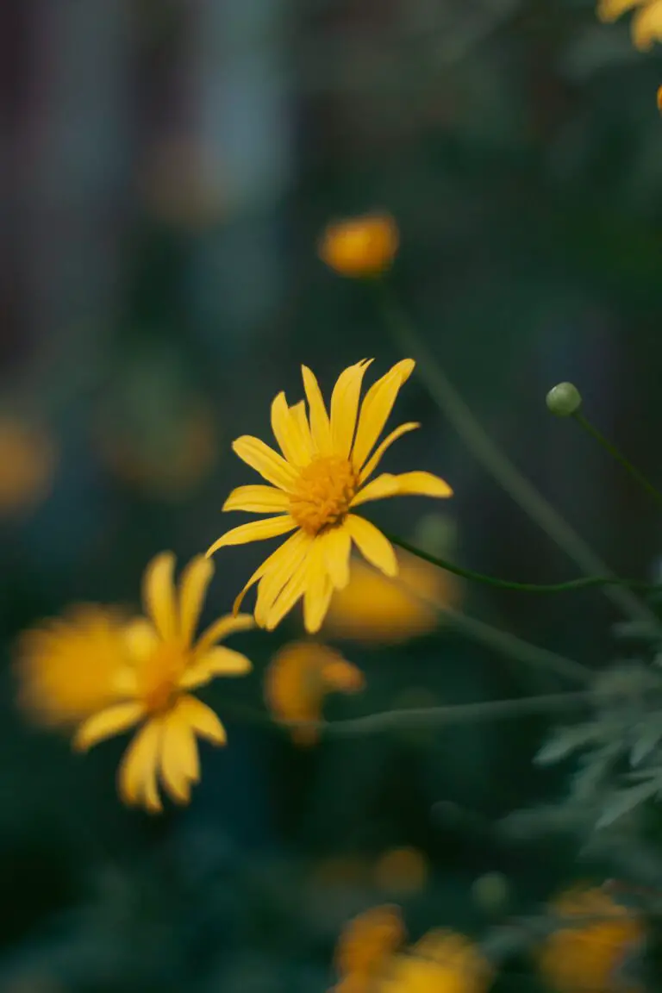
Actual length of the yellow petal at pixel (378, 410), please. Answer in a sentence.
I'd guess 2.0 centimeters.
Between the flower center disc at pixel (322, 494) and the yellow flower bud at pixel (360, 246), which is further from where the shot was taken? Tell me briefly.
The yellow flower bud, I'd say.
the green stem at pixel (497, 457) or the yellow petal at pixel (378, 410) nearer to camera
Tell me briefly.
Going with the yellow petal.
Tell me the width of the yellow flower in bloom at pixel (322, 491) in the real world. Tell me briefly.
Roughly 4.8 centimeters.
